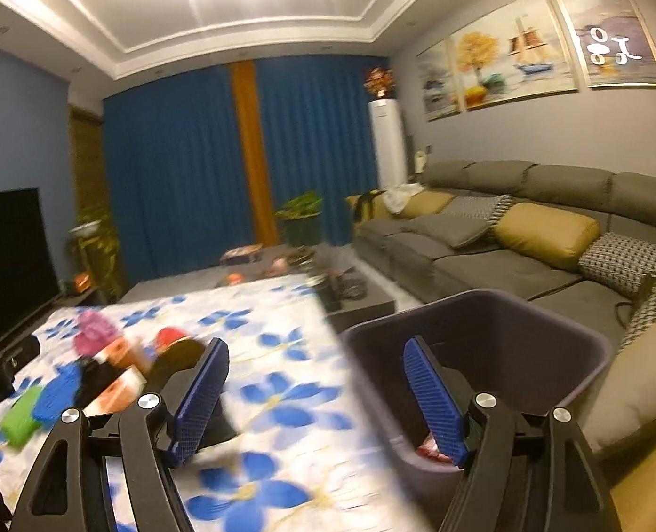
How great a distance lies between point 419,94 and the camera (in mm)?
2653

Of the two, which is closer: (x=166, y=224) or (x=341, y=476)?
(x=341, y=476)

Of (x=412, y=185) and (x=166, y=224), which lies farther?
(x=166, y=224)

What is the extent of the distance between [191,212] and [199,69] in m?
1.726

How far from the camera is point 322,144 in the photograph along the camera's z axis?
10.316 ft

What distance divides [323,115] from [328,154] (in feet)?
1.565

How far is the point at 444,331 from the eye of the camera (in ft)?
1.148

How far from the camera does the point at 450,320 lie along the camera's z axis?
35.0 cm

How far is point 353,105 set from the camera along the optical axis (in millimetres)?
3079

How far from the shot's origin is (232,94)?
108.01 inches

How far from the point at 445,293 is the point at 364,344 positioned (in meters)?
1.152

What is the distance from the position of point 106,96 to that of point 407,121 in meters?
3.671

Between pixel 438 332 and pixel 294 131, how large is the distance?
3.169m

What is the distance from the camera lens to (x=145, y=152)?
2.658m

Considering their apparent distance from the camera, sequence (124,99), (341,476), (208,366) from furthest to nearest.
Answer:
(124,99) > (341,476) > (208,366)

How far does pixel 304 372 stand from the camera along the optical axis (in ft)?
1.089

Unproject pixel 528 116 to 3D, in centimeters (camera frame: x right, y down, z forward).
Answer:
(139.5, -103.2, 145.6)

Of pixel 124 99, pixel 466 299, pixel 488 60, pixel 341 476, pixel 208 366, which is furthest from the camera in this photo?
pixel 124 99

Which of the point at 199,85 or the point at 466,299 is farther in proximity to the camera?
the point at 199,85

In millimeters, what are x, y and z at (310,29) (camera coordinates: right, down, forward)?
(-153, -2524, 2349)

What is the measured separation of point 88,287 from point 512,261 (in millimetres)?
2769

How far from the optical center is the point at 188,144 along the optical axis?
2776mm

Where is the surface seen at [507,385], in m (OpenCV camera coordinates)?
(0.232, 0.151, 0.300)
